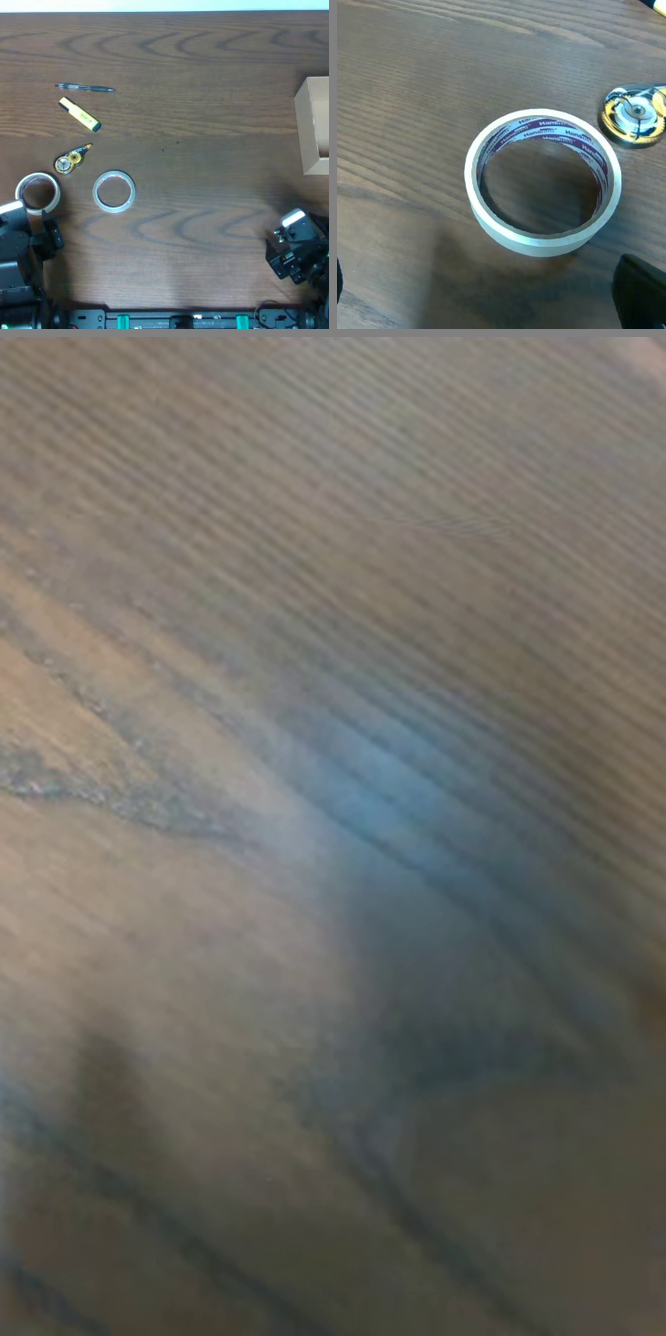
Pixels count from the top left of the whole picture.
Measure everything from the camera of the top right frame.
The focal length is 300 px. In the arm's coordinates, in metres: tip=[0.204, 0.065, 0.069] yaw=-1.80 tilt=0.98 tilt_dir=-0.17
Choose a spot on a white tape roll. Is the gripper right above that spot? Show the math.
White tape roll: at (543, 183)
Going straight down, the gripper lands at: (484, 297)
Offset right in the picture ≈ 0.039 m
Offset up in the picture ≈ 0.069 m
Picture right, in the arm's axes = (cos(yaw), sin(yaw)) = (cos(-1.80), sin(-1.80)) = (-0.227, -0.974)
Picture up, in the arm's axes = (-sin(yaw), cos(yaw)) = (0.974, -0.227)
Move = offset right · picture right + offset up · picture up = 0.039 · (-0.227, -0.974) + 0.069 · (0.974, -0.227) = (0.058, -0.054) m
New position = tip + move = (0.204, 0.065) + (0.058, -0.054) = (0.262, 0.011) m
Distance to move = √(0.058² + (-0.054)²) = 0.079 m
Lined up (within 0.02 m)? 0.079 ≥ 0.02, so no
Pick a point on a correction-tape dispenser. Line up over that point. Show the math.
Correction-tape dispenser: at (655, 108)
Going straight down, the gripper lands at: (484, 297)
Offset right in the picture ≈ 0.119 m
Offset up in the picture ≈ 0.116 m
Picture right, in the arm's axes = (cos(yaw), sin(yaw)) = (cos(-1.80), sin(-1.80)) = (-0.227, -0.974)
Picture up, in the arm's axes = (-sin(yaw), cos(yaw)) = (0.974, -0.227)
Move = offset right · picture right + offset up · picture up = 0.119 · (-0.227, -0.974) + 0.116 · (0.974, -0.227) = (0.086, -0.142) m
New position = tip + move = (0.204, 0.065) + (0.086, -0.142) = (0.290, -0.077) m
Distance to move = √(0.086² + (-0.142)²) = 0.166 m
Lined up before moving (within 0.02 m)? 0.166 ≥ 0.02, so no
